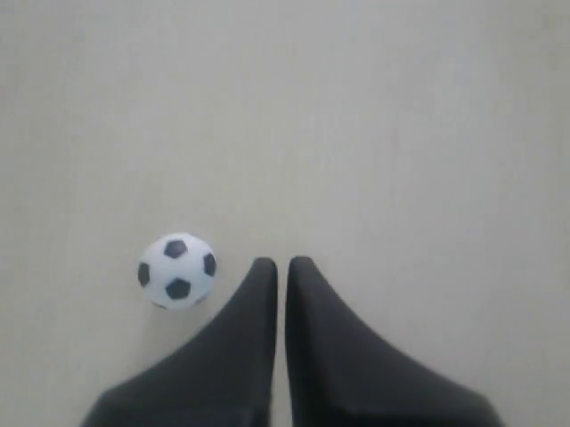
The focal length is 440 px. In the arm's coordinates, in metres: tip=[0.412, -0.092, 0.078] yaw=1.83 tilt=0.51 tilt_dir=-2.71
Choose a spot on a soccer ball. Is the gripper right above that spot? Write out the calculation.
Soccer ball: pixel (178, 269)
Going straight down, the gripper lands at: (306, 286)
Gap right in the image ≈ -0.053 m
Gap up in the image ≈ 0.009 m
Image right, in the arm's axes = (cos(yaw), sin(yaw)) = (cos(1.83), sin(1.83)) = (-0.256, 0.967)
Image up, in the arm's axes = (-sin(yaw), cos(yaw)) = (-0.967, -0.256)
Move = gap right · image right + gap up · image up = -0.053 · (-0.256, 0.967) + 0.009 · (-0.967, -0.256) = (0.005, -0.054) m
New position = tip + move = (0.412, -0.092) + (0.005, -0.054) = (0.417, -0.146) m
Length of the move = √(0.005² + (-0.054)²) = 0.054 m
Lined up (within 0.02 m)? 0.054 ≥ 0.02, so no
